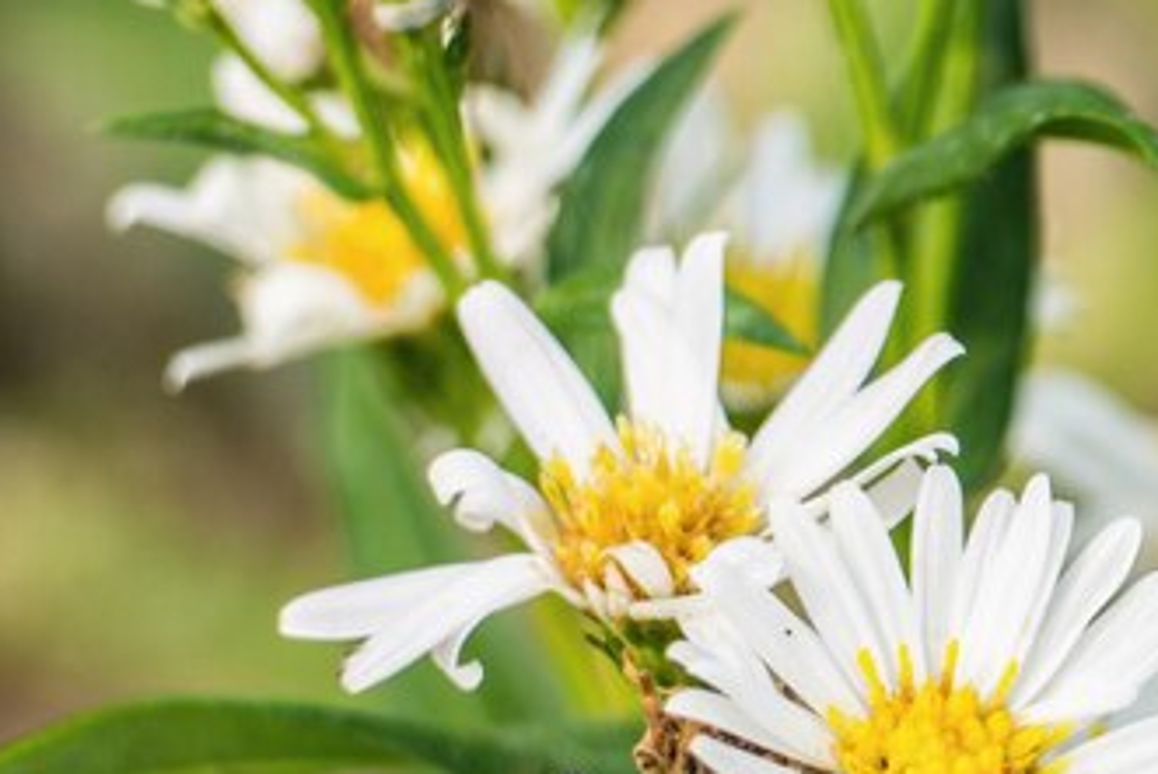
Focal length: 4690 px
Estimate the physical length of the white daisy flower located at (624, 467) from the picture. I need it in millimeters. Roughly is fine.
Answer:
27
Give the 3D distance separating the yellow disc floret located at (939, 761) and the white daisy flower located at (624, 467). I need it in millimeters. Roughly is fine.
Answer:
19
